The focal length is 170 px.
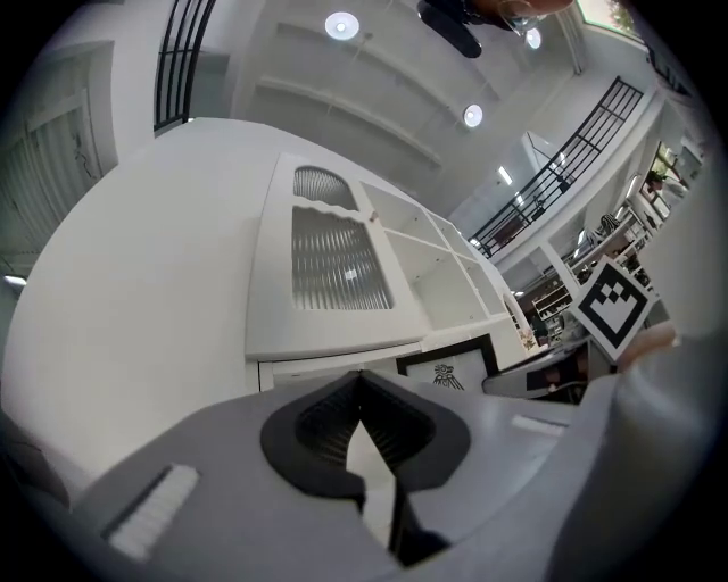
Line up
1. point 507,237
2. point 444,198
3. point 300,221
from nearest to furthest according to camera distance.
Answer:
point 300,221 → point 507,237 → point 444,198

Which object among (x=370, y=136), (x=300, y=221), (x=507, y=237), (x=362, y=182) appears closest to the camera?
(x=300, y=221)

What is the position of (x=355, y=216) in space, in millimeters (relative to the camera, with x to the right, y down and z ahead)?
(-18, -184, 416)

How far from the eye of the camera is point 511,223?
411.9 cm

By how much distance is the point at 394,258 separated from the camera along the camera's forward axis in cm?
38.7

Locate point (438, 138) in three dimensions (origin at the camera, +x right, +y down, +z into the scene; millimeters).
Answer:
(2139, -4269, 3679)

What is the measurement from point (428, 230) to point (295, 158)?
0.64 metres

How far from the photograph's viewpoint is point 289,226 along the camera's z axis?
289 mm

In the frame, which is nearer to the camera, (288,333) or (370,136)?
(288,333)

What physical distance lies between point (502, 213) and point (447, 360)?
6.73 meters

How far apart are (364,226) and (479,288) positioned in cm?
73.5

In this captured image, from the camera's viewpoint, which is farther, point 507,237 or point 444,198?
point 444,198

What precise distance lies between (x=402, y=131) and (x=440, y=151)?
1322mm

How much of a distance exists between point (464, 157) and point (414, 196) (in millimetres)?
2031

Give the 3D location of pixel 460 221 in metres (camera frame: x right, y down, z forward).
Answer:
(3.663, -2.559, 5.711)

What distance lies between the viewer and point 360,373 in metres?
0.10

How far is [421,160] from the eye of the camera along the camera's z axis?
4355 millimetres

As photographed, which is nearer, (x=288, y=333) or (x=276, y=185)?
(x=288, y=333)

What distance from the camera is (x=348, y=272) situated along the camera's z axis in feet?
1.00

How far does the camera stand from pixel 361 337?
0.782ft

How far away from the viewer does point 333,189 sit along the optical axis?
0.46m

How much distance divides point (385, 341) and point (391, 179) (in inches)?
228.64

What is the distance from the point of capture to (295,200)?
1.114 ft
